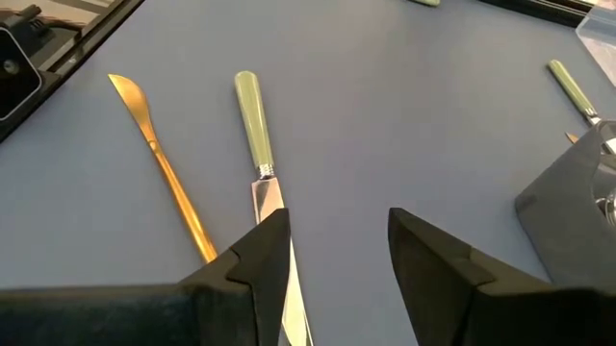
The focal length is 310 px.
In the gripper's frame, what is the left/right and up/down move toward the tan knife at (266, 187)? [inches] left by 1.5 inches, down by 1.2 inches
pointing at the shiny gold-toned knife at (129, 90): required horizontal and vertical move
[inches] left by 5.9 inches, up by 1.2 inches
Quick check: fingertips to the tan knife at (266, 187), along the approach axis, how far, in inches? 4.0 inches
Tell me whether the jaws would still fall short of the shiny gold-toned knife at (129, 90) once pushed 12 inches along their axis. no
